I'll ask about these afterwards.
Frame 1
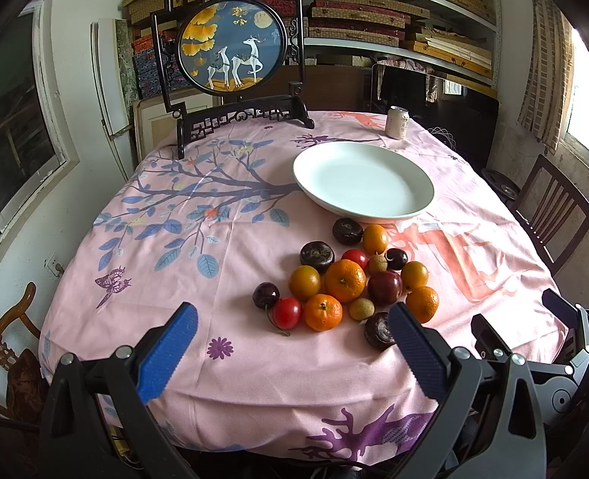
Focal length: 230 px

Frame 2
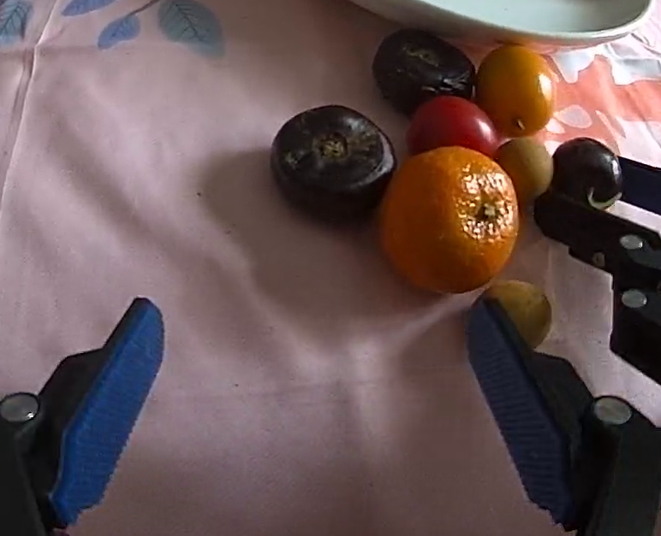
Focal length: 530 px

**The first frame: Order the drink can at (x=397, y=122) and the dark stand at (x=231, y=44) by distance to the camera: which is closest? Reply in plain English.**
The nearer one is the dark stand.

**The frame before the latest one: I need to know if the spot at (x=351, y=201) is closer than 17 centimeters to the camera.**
No

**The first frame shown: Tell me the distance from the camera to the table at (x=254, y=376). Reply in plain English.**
Estimated at 17.4 centimeters.

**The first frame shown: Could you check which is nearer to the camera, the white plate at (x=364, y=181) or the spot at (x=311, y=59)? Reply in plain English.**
the white plate at (x=364, y=181)

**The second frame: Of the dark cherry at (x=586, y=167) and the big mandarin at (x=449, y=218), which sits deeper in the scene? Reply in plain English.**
Probably the dark cherry.

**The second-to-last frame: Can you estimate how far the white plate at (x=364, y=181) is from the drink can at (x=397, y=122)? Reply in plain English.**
Around 30.9 centimeters, point to point.

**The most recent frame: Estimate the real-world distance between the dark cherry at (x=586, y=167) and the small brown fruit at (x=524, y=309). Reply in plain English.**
Around 6.6 centimeters, point to point.

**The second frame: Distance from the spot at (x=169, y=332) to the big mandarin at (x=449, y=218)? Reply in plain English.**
About 8.8 centimeters apart.

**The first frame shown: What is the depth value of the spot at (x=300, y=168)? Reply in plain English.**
The spot at (x=300, y=168) sits about 39.6 centimeters away.

